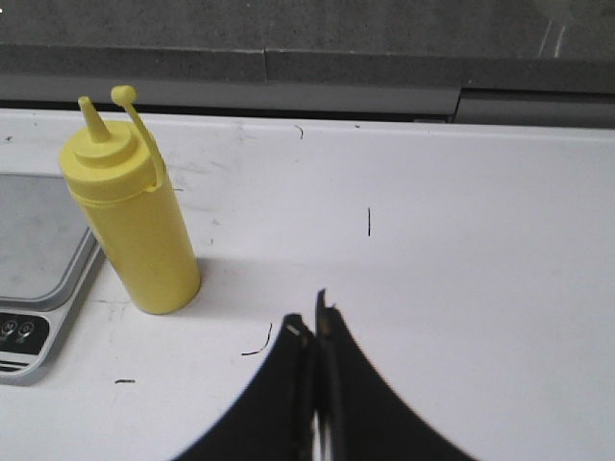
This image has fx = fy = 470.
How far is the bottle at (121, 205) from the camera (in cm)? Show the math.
True size ≈ 5.8 cm
Edges: (87, 219), (171, 186)
Size in the image = √((171 - 87)² + (219 - 186)²) = 90 px
Depth = focal length · true size / size in the image = 470 · 5.8 / 90 = 30.3 cm
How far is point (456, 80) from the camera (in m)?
0.52
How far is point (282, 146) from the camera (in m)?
0.55
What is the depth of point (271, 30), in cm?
54.4
